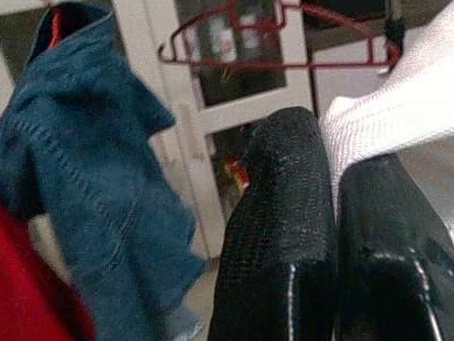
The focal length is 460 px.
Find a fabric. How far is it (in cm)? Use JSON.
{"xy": [68, 153], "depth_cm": 41.7}
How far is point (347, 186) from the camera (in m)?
0.071
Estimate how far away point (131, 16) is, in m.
0.951
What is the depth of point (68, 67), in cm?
44.3
